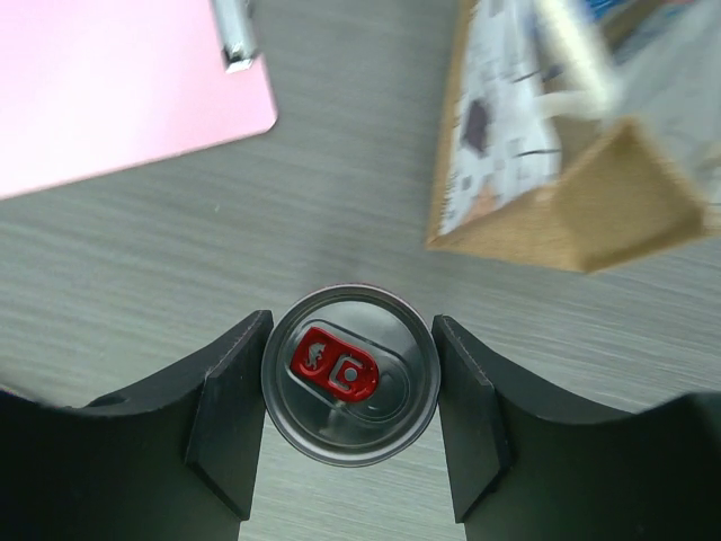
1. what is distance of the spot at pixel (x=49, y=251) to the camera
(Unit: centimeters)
34.7 centimeters, roughly.
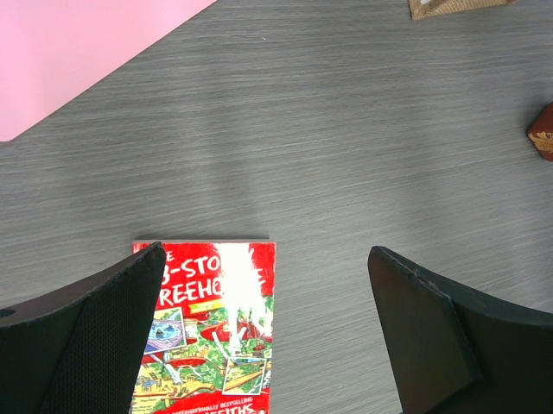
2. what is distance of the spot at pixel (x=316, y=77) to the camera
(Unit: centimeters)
34.3 centimeters, roughly.
